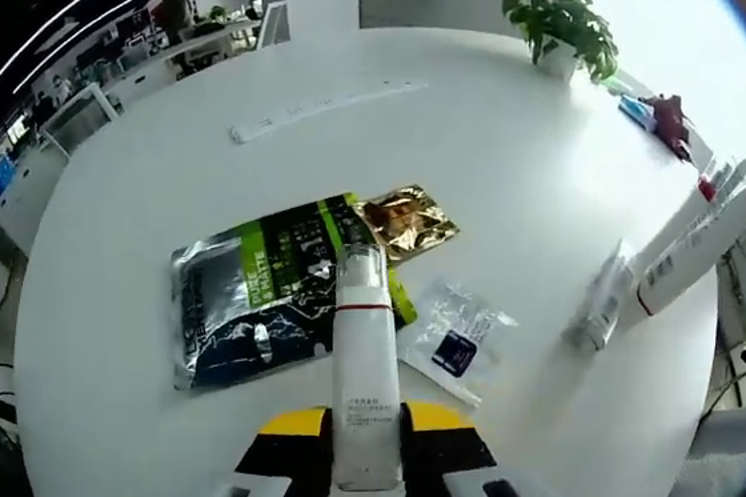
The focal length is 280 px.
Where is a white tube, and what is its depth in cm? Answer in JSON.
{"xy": [367, 401], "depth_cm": 10.0}
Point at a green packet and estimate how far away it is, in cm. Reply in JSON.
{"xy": [255, 285], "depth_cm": 17.9}
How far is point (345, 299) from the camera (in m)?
0.13
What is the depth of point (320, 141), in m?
0.27
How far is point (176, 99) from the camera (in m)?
0.43
